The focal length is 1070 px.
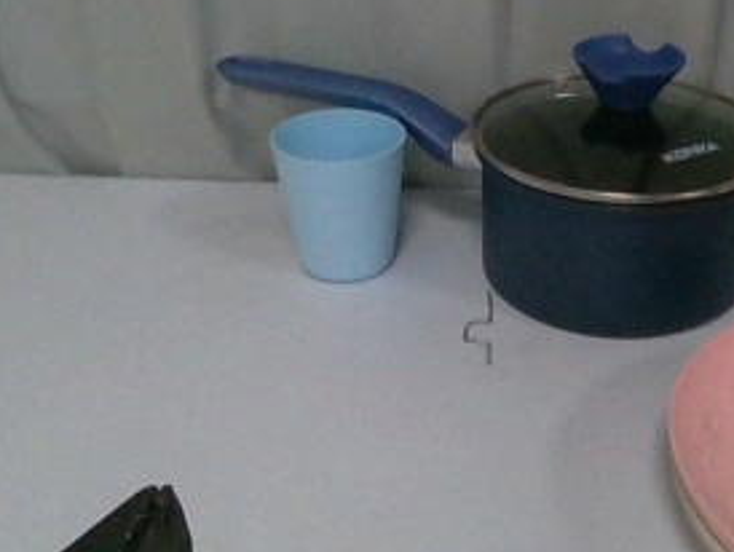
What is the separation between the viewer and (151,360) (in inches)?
22.70

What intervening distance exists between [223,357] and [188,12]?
0.221 m

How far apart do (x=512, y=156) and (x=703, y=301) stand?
130 millimetres

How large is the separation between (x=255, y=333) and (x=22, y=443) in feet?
0.427

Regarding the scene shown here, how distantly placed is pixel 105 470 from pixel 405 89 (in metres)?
0.281

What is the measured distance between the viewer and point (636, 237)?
1.729ft

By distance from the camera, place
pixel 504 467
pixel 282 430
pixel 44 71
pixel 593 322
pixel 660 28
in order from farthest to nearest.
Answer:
pixel 44 71, pixel 660 28, pixel 593 322, pixel 282 430, pixel 504 467

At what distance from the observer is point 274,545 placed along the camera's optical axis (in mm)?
453

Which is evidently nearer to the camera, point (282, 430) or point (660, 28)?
point (282, 430)

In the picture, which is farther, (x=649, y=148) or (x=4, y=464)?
(x=649, y=148)

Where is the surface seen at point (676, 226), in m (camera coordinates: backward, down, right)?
(-0.524, -0.025, 0.156)

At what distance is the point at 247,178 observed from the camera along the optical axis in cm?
74.3

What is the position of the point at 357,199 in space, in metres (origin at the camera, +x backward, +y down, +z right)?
(-0.597, -0.042, -0.004)

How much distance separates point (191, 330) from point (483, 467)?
19.5 centimetres

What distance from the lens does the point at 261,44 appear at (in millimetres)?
670

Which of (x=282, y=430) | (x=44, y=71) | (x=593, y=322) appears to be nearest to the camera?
(x=282, y=430)

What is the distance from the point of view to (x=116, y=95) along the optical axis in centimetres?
70.4

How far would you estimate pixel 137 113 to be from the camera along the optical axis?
712 millimetres

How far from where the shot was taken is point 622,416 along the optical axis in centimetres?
50.8

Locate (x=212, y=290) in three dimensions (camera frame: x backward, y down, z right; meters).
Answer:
(-0.633, 0.008, -0.087)

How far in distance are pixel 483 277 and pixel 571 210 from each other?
0.365ft

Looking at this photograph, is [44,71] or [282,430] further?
[44,71]

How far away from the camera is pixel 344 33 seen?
651 mm
